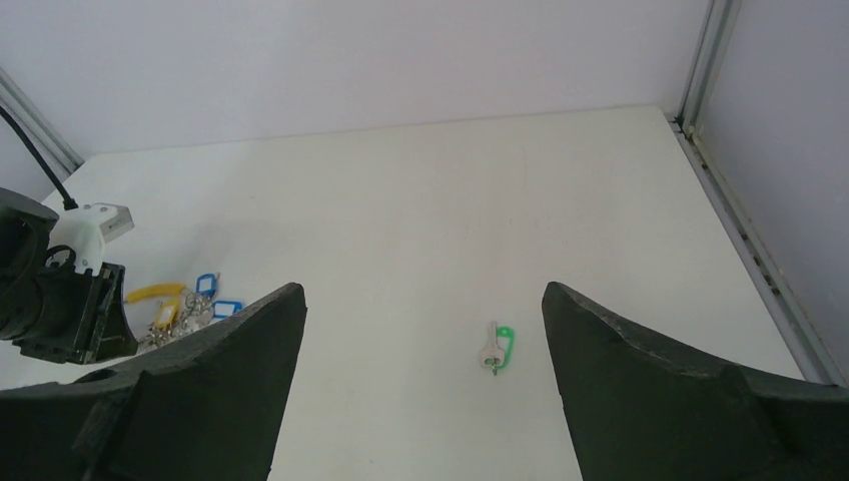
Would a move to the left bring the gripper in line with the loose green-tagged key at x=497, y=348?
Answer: No.
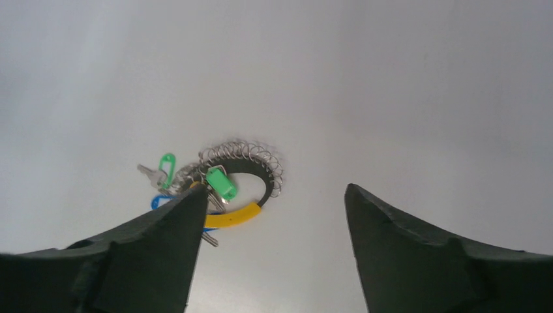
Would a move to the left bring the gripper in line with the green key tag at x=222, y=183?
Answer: Yes.
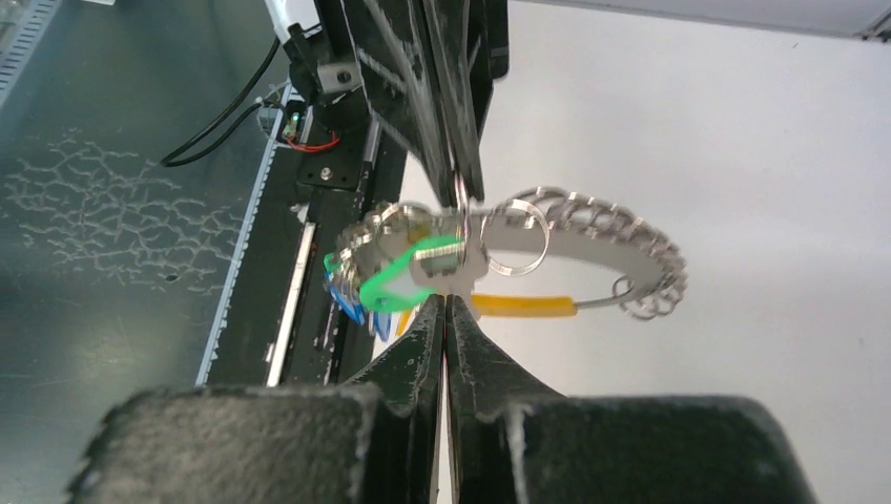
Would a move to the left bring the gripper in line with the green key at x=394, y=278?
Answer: Yes.
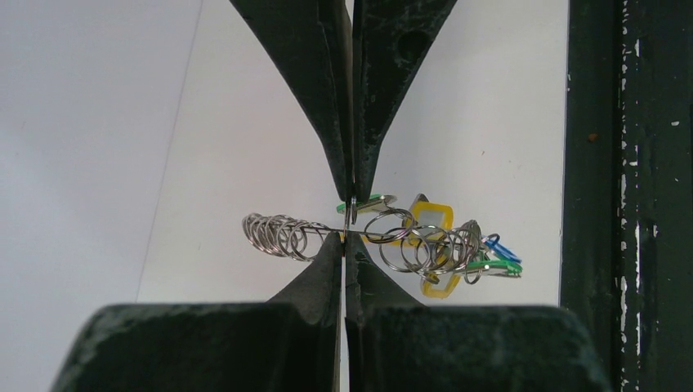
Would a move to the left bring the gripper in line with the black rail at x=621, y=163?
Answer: No.
